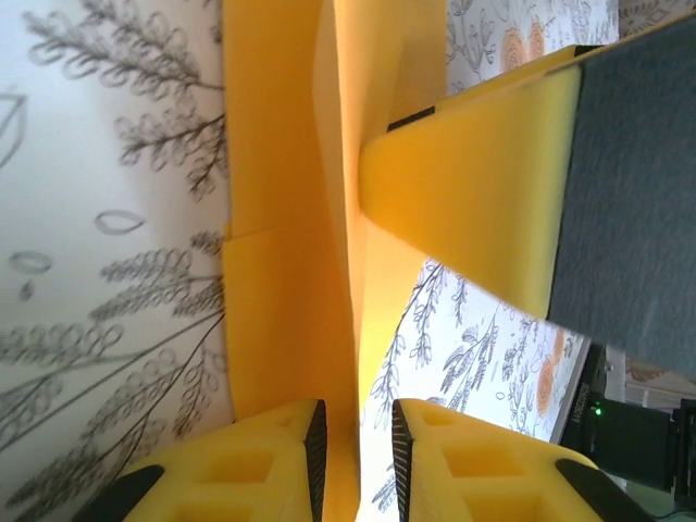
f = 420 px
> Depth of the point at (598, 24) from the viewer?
35.5 cm
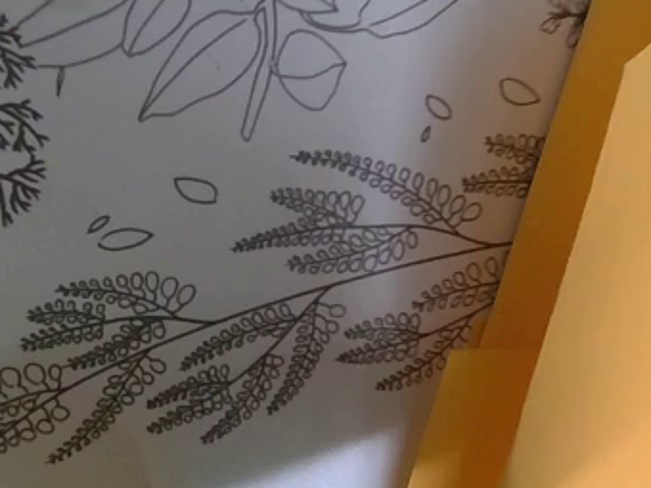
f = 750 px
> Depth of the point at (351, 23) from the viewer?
9.5 cm
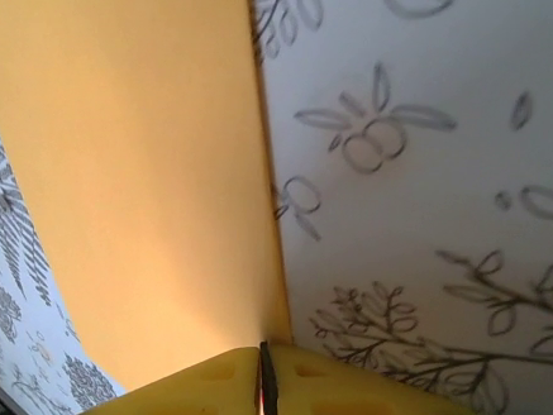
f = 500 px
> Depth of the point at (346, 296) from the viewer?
7.4 cm
